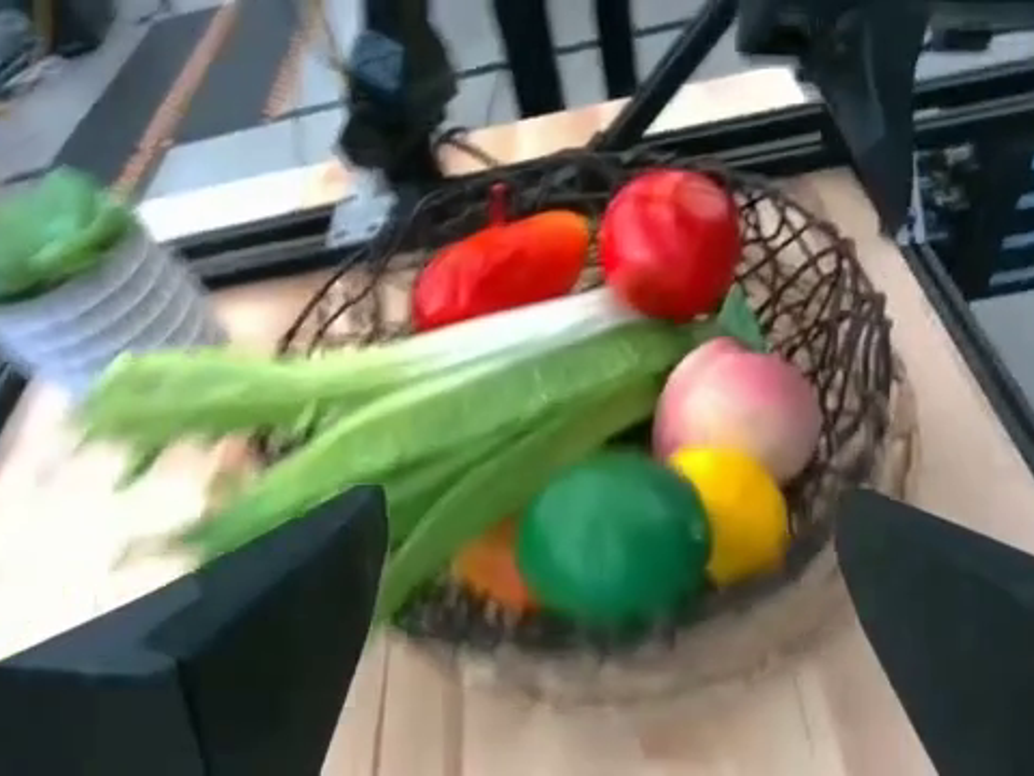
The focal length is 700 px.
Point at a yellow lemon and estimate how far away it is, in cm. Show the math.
Position in the image: (729, 477)
Opposite edges: (714, 446), (757, 570)
Apparent size = √((757 - 714)² + (570 - 446)²) = 131 px
Physical size ≈ 5.9 cm
Distance from the camera = focal length × physical size / apparent size = 700 × 5.9 / 131 = 31.5 cm
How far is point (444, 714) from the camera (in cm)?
37.3
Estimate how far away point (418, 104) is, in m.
0.48
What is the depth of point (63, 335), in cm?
49.8
